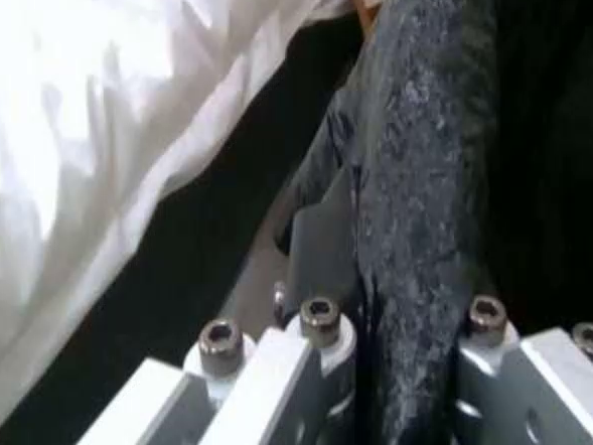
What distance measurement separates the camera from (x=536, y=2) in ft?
0.459

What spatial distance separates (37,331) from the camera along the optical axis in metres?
0.281

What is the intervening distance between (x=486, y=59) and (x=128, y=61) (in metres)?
0.300

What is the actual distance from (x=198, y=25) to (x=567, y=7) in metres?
0.330

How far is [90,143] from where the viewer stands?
320mm

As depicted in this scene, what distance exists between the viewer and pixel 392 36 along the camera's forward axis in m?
0.119

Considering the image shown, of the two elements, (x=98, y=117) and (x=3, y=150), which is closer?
(x=3, y=150)

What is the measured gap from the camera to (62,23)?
1.073 ft

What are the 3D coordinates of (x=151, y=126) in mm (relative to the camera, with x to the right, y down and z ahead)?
(-105, -53, 367)

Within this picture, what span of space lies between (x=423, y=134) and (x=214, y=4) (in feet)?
1.242

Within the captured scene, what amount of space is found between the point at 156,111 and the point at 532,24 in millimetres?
289

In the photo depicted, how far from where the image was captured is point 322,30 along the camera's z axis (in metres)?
0.724

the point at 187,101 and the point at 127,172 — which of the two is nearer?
the point at 127,172

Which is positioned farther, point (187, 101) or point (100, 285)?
point (187, 101)

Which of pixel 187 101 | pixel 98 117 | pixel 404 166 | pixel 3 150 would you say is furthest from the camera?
pixel 187 101

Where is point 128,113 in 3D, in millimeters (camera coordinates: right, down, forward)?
(-116, -57, 349)

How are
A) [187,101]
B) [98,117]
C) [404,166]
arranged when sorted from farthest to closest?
[187,101] > [98,117] > [404,166]

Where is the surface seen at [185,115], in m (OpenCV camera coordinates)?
(-0.088, -0.065, 0.402)

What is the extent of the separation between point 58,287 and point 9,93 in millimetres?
87

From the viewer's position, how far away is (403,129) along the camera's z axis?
10.8 centimetres

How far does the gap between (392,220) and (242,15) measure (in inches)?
16.18

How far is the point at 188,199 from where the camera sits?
457 millimetres

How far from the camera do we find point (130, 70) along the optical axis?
357 millimetres
